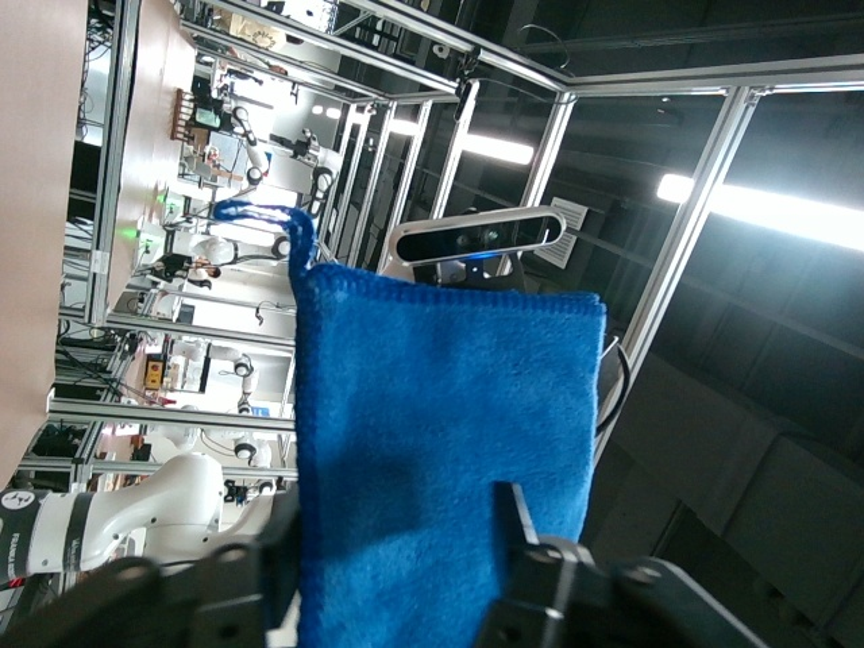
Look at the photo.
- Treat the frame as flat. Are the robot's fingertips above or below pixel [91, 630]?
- The robot's fingertips appear above pixel [91, 630] in the frame.
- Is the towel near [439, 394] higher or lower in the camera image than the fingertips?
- In the camera image, the towel near [439, 394] appears higher than the fingertips.
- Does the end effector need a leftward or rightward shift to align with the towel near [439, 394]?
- Right, that's it.
